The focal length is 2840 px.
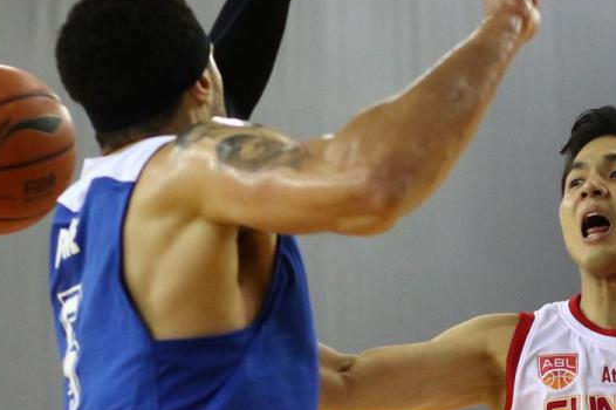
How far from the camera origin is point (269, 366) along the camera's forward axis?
462 centimetres

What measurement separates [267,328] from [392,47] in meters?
10.2

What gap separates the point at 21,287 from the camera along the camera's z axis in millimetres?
12909

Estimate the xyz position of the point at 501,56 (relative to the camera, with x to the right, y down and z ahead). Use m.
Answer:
(0.30, -0.23, 4.43)

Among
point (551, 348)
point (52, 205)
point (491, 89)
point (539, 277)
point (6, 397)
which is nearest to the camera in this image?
point (491, 89)

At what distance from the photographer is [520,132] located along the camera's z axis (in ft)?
49.7

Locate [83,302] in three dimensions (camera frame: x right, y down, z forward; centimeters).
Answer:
(-38, 16, 481)

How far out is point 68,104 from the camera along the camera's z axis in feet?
43.3

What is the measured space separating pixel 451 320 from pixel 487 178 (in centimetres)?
88

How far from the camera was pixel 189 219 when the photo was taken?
4.45 metres

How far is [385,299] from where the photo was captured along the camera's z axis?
560 inches

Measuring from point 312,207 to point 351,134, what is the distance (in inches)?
5.0

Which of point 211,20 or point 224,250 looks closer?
point 224,250

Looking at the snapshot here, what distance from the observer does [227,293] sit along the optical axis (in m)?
4.51

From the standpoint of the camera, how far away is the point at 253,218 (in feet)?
13.8

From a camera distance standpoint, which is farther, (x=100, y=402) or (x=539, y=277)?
(x=539, y=277)

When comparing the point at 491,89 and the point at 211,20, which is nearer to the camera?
the point at 491,89

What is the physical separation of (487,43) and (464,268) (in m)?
10.2

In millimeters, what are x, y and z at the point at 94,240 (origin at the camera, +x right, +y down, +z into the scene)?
(-359, 60, 4794)

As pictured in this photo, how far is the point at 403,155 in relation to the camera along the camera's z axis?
4036 millimetres

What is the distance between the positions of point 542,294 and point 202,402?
414 inches

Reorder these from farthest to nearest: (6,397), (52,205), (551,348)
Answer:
1. (6,397)
2. (551,348)
3. (52,205)

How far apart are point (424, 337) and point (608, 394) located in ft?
22.2
